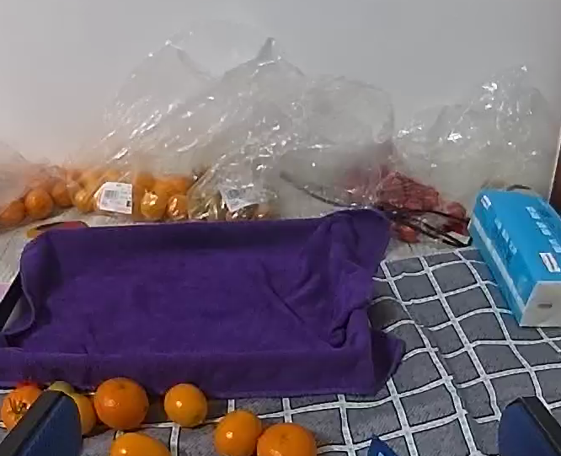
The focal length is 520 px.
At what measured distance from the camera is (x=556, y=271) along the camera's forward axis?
409mm

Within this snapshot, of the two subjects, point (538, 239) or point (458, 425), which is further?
point (538, 239)

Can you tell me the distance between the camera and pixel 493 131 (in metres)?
0.60

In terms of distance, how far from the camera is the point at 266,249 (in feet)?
1.79

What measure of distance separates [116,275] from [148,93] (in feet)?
0.75

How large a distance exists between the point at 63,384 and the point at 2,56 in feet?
1.65

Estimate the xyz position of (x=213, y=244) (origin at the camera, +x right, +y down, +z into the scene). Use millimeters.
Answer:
(-71, 17, 549)

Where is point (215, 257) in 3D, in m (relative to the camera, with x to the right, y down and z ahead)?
(-0.069, 0.031, 0.543)

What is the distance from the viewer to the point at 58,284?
503 mm

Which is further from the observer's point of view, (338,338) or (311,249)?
(311,249)

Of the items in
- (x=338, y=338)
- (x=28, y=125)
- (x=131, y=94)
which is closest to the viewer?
(x=338, y=338)

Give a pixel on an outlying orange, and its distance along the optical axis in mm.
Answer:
(286,450), 313 mm

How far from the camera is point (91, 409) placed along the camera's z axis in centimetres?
34.8

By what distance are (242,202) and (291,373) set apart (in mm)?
269

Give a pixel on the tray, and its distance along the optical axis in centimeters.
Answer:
(188, 303), 48.2 centimeters

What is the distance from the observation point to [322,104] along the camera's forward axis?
538 mm

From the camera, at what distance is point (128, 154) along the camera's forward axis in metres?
0.64

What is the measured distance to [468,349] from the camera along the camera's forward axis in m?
0.41

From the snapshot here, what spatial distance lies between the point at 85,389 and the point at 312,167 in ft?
1.09
